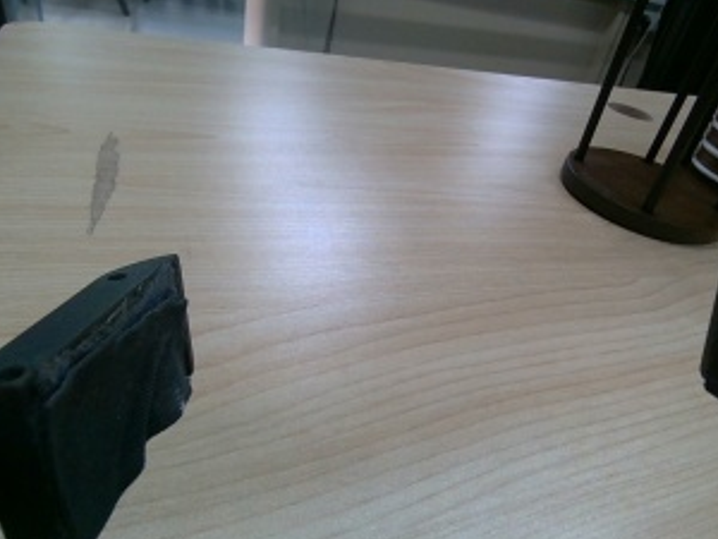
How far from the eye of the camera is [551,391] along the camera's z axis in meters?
0.179

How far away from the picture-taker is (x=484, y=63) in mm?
1696

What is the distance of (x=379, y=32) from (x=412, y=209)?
4.748 ft

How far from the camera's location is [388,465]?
14.7cm

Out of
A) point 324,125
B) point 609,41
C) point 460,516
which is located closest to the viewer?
point 460,516

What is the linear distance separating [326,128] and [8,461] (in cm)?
29.7

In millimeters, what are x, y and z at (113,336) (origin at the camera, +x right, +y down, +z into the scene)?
(-32, 9, 70)

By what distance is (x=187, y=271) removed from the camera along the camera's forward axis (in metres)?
0.200

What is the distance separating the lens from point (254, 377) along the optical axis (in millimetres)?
165

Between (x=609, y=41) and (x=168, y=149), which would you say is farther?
(x=609, y=41)

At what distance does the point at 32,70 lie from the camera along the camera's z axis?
1.076 ft

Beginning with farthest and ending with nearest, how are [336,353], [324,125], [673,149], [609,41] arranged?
[609,41] → [324,125] → [673,149] → [336,353]

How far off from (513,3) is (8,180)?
67.18 inches

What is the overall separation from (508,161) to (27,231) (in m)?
0.273

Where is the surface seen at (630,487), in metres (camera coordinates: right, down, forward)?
(0.082, 0.066, 0.152)

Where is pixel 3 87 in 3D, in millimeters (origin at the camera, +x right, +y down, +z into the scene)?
(-199, -102, 302)

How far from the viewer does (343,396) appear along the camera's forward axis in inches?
6.45

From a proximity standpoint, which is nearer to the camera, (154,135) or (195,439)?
(195,439)

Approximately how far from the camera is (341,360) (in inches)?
6.93

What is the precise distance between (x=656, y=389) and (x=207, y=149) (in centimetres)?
24.1

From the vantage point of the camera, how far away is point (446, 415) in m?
0.164

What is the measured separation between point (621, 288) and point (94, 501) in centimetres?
23.6

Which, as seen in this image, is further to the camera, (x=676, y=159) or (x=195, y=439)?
(x=676, y=159)
